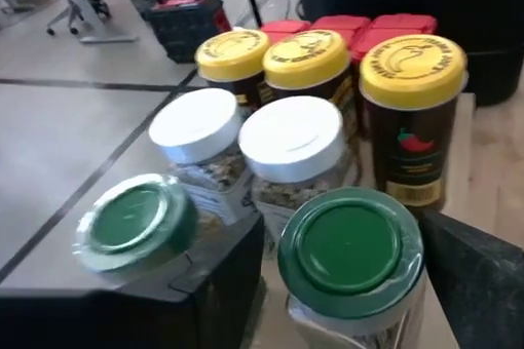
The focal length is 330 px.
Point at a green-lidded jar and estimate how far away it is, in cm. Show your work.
Position in the image: (349, 251)
Opposite edges: (279, 268), (423, 268)
Span in pixels = 423 - 279 = 144 px
Physical span ≈ 4.0 cm
Depth = focal length × physical span / span in pixels = 330 × 4.0 / 144 = 9.2 cm
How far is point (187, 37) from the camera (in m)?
2.290
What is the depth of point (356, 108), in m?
0.229
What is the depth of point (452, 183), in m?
0.241
